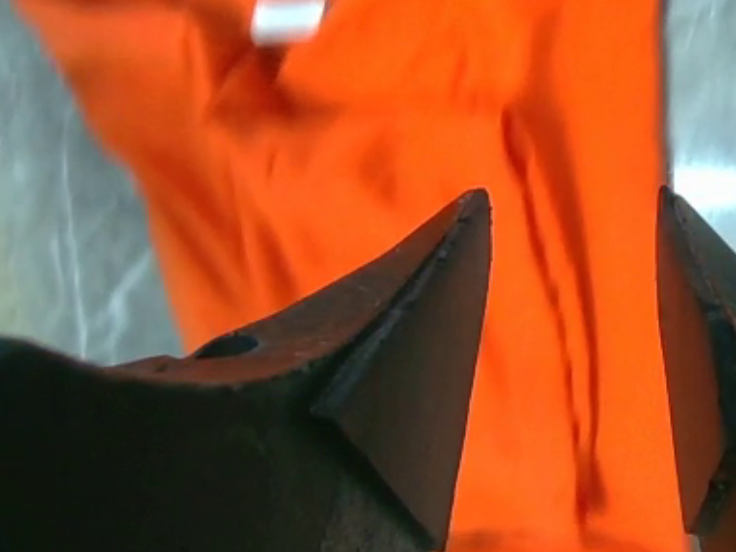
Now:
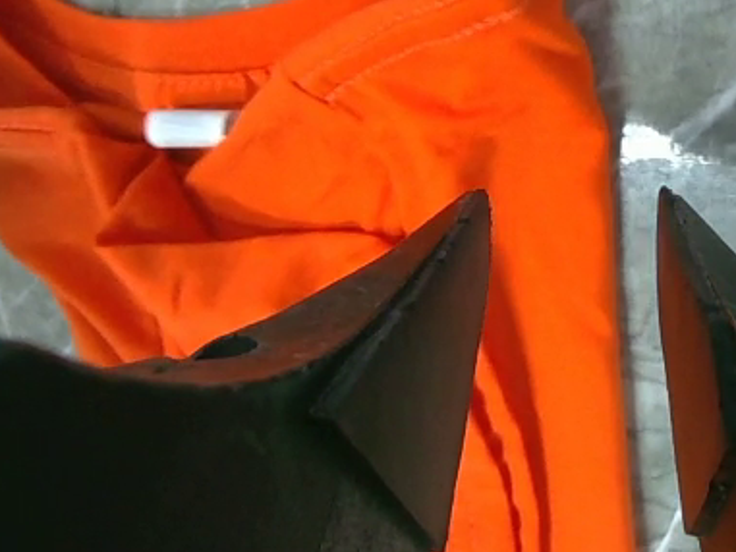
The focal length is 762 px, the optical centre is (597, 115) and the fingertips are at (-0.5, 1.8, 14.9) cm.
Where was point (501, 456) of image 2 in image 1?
[557, 305]
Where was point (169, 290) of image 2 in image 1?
[263, 164]
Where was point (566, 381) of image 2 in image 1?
[619, 222]
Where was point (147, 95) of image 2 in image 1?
[246, 1]
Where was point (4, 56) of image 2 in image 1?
out of view
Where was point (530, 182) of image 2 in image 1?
[589, 45]
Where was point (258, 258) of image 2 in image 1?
[345, 130]
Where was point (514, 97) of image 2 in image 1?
out of view
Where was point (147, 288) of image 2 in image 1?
[244, 163]
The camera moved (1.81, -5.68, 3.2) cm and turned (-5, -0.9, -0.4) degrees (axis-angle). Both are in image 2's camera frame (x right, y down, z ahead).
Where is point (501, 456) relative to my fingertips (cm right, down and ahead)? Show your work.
Same point in image 1: (557, 305)
Lens distortion: small
With the camera's turn undone = (557, 305) rotated by (5, 0.9, 0.4) degrees = (569, 235)
Shift in y = 235 − 456 = -221 px
Pixels from centre = 235 − 115 = 120 px
Depth = (focal length × move down − pixels from centre × move ahead) / shift = (762 × (-5.68) − 120 × 3.2) / (-221) = (-4328.16 − 384) / (-221) = -4712.16 / (-221) = 21.3 cm
Right of the camera = (x − centre x) × depth / focal length = (501 − 597) × 21.3 / 762 = -2.7 cm
Down from the camera = (y − centre y) × depth / focal length = (456 − 115) × 21.3 / 762 = 9.5 cm
Offset = (right, down, depth) − fingertips = (-2.7, 9.5, 21.3) − (-0.5, 1.8, 14.9) = (-2.2, 7.7, 6.4) cm
Between the fingers? no
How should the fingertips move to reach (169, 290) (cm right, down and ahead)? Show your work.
Same point in image 1: (263, 164)
Lens distortion: small
With the camera's turn undone = (263, 164) rotated by (5, 0.9, 0.4) degrees = (278, 95)
Shift in y = 95 − 290 = -195 px
Pixels from centre = 95 − 115 = -20 px
Depth = (focal length × move down − pixels from centre × move ahead) / shift = (762 × (-5.68) − (-20) × 3.2) / (-195) = (-4328.16 − (-64)) / (-195) = -4264.16 / (-195) = 21.9 cm
Right of the camera = (x − centre x) × depth / focal length = (169 − 597) × 21.9 / 762 = -12.3 cm
Down from the camera = (y − centre y) × depth / focal length = (290 − 115) × 21.9 / 762 = 5.0 cm
Offset = (right, down, depth) − fingertips = (-12.3, 5.0, 21.9) − (-0.5, 1.8, 14.9) = (-11.8, 3.2, 7.0) cm
Between the fingers? no
